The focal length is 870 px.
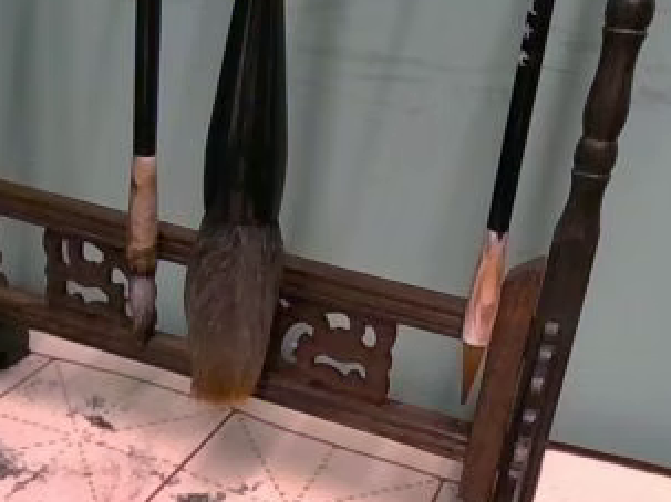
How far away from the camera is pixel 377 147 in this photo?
1.287 ft

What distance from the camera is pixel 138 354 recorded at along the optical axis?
1.102 ft

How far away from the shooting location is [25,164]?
1.510 feet

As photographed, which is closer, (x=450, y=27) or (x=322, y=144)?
(x=450, y=27)

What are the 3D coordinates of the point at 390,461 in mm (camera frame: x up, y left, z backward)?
(-91, -24, -371)

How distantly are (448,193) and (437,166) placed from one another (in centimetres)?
1.3

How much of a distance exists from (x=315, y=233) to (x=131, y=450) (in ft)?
0.425

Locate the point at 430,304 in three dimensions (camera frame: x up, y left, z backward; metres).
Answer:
(-0.017, -0.031, -0.279)

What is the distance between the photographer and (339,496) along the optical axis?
1.134 feet

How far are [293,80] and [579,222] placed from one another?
0.598 ft

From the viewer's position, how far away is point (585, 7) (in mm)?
343

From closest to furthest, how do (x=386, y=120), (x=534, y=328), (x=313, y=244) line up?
1. (x=534, y=328)
2. (x=386, y=120)
3. (x=313, y=244)

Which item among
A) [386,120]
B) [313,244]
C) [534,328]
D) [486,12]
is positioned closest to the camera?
[534,328]

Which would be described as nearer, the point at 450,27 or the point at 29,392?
the point at 450,27

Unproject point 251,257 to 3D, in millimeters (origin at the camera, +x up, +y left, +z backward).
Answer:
(-2, 26, -274)

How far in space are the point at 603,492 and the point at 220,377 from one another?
0.178 metres

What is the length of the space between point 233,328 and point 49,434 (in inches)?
5.25

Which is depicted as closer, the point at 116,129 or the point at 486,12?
the point at 486,12

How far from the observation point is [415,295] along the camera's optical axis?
11.23 inches

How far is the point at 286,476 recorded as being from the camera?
13.95 inches

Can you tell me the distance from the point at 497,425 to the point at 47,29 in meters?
0.295

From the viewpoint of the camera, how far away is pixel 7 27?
0.439 m

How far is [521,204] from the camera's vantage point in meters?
0.375
